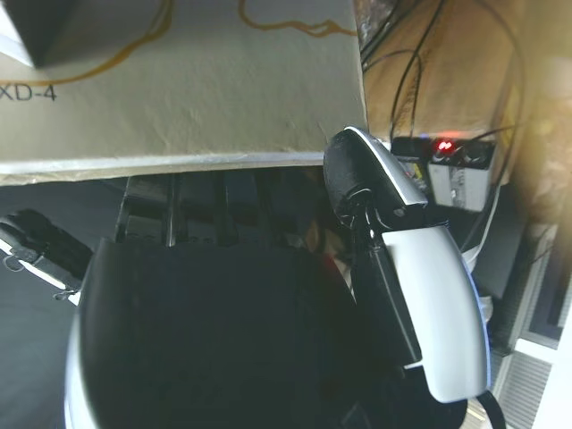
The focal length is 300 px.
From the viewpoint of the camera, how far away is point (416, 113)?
0.548 m

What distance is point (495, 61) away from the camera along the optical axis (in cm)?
47.4

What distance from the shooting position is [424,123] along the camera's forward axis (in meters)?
0.537

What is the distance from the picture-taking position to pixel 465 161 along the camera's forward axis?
492 mm

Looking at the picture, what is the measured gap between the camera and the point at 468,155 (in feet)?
1.596

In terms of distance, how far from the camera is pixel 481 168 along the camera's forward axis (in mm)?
478

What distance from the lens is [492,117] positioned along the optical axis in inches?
18.37

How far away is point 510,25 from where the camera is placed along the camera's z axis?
1.555 ft
